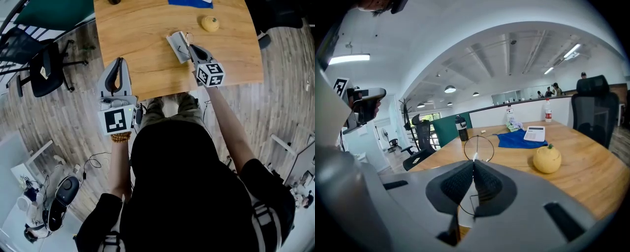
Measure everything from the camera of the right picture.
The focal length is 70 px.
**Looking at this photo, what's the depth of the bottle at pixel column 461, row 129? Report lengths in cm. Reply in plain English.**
57.7 cm or so.

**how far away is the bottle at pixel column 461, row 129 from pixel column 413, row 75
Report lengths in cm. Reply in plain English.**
It comes to 207.8 cm.

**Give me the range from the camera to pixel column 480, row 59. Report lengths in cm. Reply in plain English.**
The depth is 305.6 cm.

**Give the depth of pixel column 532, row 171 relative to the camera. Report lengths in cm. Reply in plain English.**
Roughly 18.8 cm.

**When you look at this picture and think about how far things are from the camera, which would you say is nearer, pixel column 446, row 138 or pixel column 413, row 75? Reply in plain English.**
Looks like pixel column 446, row 138.

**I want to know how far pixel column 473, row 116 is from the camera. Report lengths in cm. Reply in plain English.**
Somewhere near 94.8 cm.

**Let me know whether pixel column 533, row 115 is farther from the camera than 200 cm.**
No.

